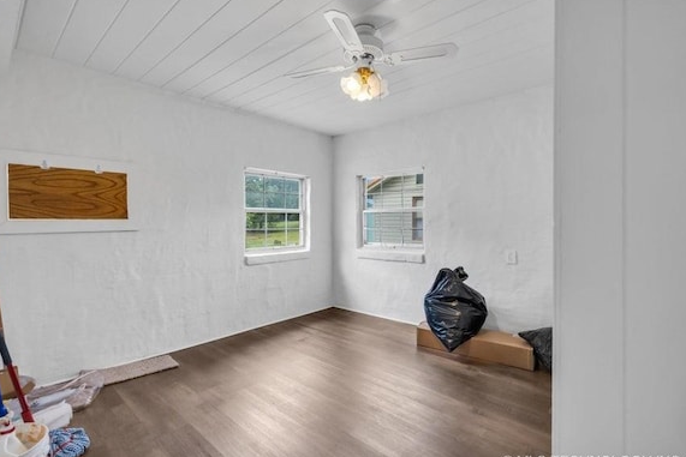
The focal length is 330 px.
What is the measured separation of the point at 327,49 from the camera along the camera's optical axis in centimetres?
221

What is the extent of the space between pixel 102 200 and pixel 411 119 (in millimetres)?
3228

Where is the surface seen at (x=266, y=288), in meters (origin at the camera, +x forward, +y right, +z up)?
(3.89, -0.91, -0.71)

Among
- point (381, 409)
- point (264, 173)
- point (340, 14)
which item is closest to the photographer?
point (340, 14)

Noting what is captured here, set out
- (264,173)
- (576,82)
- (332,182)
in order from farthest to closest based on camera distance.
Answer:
(332,182), (264,173), (576,82)

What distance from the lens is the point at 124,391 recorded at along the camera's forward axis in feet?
7.76

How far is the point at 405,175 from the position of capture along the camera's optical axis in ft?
13.4

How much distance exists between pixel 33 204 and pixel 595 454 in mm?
3339

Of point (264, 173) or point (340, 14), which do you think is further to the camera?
point (264, 173)

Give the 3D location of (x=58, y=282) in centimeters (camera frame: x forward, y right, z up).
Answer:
(244, -216, -41)

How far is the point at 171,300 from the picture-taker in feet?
10.1

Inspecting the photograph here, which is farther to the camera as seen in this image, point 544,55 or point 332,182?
point 332,182

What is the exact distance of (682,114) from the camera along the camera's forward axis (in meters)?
0.83

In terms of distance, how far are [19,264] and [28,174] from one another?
0.64 m

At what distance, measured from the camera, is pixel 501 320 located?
330 cm

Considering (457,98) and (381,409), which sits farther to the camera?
(457,98)

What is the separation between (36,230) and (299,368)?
88.0 inches

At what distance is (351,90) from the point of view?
1.94m

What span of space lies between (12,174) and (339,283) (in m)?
3.54

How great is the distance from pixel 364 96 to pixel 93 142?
7.32ft

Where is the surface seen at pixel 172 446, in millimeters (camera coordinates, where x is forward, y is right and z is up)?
(1801, -932, -1190)

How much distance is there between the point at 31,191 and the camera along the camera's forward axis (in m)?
2.29

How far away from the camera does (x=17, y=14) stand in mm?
1558
